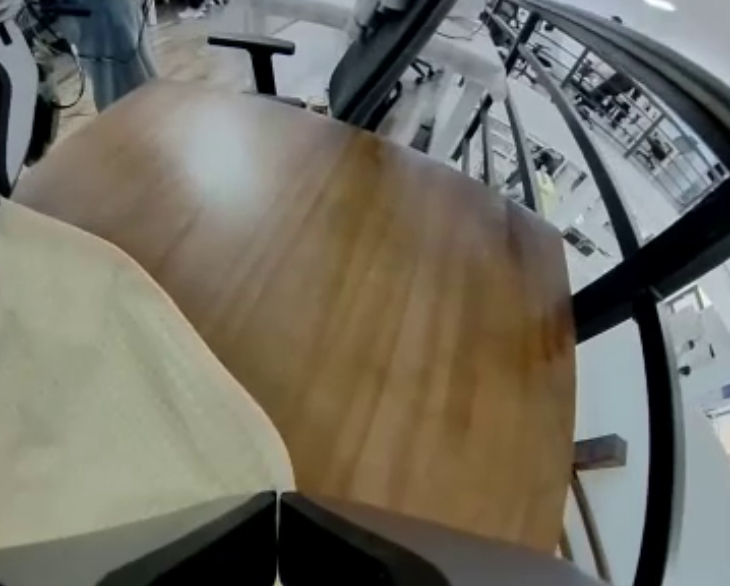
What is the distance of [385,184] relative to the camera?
0.34 metres

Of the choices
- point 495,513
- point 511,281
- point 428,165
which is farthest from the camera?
point 428,165

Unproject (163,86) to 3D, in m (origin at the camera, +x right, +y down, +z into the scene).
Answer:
(-0.253, -0.299, 0.331)

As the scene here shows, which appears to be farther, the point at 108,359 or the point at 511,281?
the point at 511,281

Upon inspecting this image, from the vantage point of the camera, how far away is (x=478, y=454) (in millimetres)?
215

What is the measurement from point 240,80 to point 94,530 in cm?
279.5

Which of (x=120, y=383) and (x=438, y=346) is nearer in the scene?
(x=120, y=383)

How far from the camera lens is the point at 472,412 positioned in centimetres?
23.1

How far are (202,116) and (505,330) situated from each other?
0.40m

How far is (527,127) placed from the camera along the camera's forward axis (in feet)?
10.34

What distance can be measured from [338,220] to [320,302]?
90 millimetres

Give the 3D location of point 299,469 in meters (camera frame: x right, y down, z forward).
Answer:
(-0.037, 0.110, 0.169)

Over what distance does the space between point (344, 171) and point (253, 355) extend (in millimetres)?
222

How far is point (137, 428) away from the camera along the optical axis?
131mm

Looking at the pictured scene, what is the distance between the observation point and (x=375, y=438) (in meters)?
0.20

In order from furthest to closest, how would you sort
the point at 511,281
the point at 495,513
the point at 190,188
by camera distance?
1. the point at 511,281
2. the point at 190,188
3. the point at 495,513

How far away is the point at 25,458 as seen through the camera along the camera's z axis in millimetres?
94

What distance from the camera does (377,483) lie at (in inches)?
7.14

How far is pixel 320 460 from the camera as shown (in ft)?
0.58

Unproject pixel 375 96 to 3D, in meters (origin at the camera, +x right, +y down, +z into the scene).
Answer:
(0.027, -0.302, 0.453)

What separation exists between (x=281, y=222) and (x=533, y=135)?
3846mm

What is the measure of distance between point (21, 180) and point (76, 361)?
10.56 inches

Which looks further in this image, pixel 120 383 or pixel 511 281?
pixel 511 281
